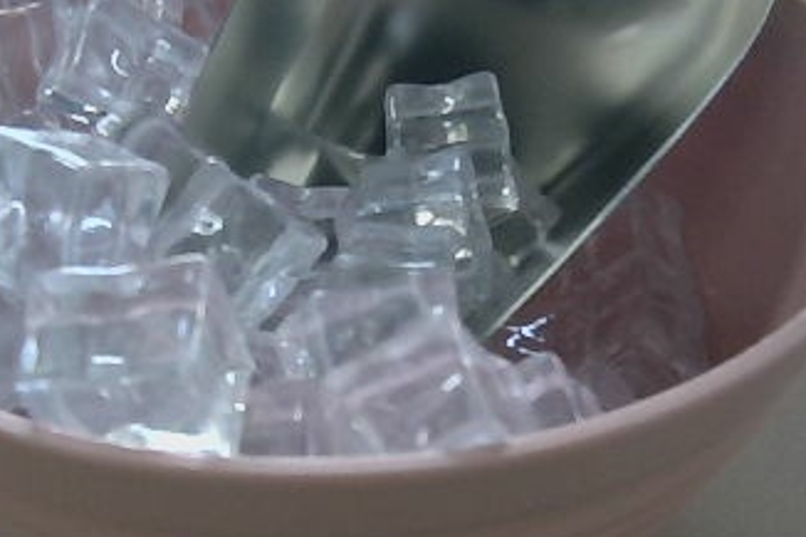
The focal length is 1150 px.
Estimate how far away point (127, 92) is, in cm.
24.3
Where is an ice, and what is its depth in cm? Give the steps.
Location: (134, 355)
Edges: (24, 334), (250, 361)
Size in the image = sqrt((250 - 24)**2 + (361 - 334)**2) = 228 px
Real size ~ 3.3 cm
Depth = focal length * real size / size in the image = 1150 * 3.3 / 228 = 16.6 cm
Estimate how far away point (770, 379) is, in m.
0.159
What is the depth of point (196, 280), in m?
0.177
